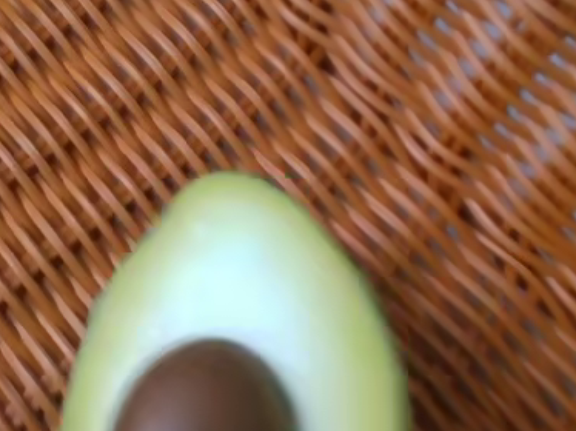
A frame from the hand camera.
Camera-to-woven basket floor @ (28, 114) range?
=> roughly 21.9 cm
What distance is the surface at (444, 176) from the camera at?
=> roughly 20.9 cm
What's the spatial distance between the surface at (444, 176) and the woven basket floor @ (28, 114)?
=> roughly 9.8 cm
